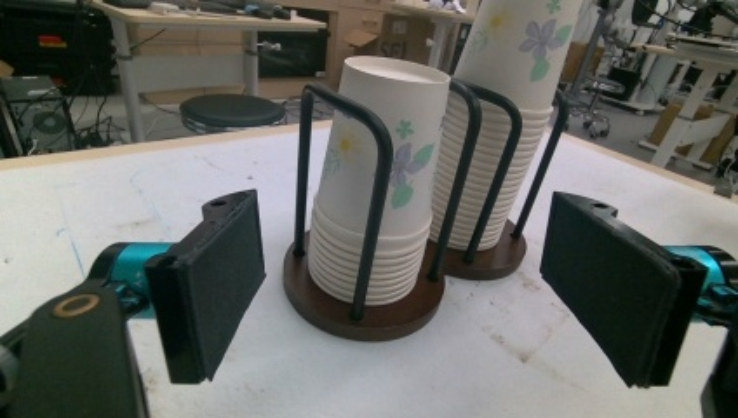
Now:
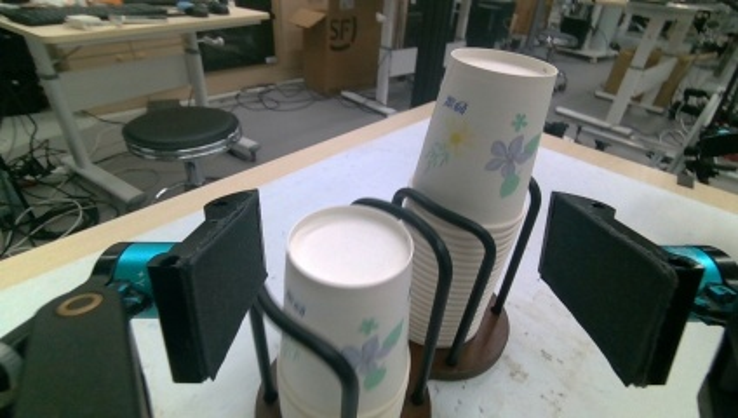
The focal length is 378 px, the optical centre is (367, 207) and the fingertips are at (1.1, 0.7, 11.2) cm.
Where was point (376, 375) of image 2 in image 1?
[404, 193]
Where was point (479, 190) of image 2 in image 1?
[512, 72]
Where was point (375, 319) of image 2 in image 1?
[410, 123]
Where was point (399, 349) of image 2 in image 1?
[427, 174]
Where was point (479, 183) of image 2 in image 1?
[512, 65]
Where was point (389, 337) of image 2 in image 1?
[419, 152]
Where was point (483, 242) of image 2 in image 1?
[510, 116]
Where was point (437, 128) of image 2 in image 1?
[480, 16]
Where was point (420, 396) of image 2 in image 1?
[435, 275]
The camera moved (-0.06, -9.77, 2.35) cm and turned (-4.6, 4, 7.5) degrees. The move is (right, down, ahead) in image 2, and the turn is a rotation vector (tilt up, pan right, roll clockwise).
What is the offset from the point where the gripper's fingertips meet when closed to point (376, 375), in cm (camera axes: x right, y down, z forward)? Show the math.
In image 1: (404, 193)
Lens distortion: small
With the camera's turn undone = (404, 193) rotated by (4.6, -4, -7.5) degrees = (374, 160)
Disparity in y = 160 - 375 = -215 px
Pixels from centre = 160 - 207 = -47 px
Depth = (focal length * move down - pixels from centre * move ahead) / disparity = (378 * (-9.77) - (-47) * 2.35) / (-215) = (-3693.06 - (-110.45)) / (-215) = -3582.61 / (-215) = 16.7 cm
Right of the camera = (x - centre x) * depth / focal length = (376 - 367) * 16.7 / 378 = 0.4 cm
Down from the camera = (y - centre y) * depth / focal length = (375 - 207) * 16.7 / 378 = 7.4 cm
From the fingertips = (right, down, depth) - fingertips = (0.4, 7.4, 16.7) - (1.1, 0.7, 11.2) = (-0.7, 6.7, 5.5) cm
Is that point where the fingertips would close? no
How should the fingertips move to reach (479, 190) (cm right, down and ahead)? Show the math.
In image 1: (512, 72)
Lens distortion: small
With the camera's turn undone = (512, 72) rotated by (4.6, -4, -7.5) degrees = (466, 24)
Disparity in y = 24 - 190 = -166 px
Pixels from centre = 24 - 207 = -183 px
Depth = (focal length * move down - pixels from centre * move ahead) / disparity = (378 * (-9.77) - (-183) * 2.35) / (-166) = (-3693.06 - (-430.05)) / (-166) = -3263.01 / (-166) = 19.7 cm
Right of the camera = (x - centre x) * depth / focal length = (479 - 367) * 19.7 / 378 = 5.8 cm
Down from the camera = (y - centre y) * depth / focal length = (190 - 207) * 19.7 / 378 = -0.9 cm
From the fingertips = (right, down, depth) - fingertips = (5.8, -0.9, 19.7) - (1.1, 0.7, 11.2) = (4.7, -1.6, 8.5) cm
Is that point where the fingertips would close? no
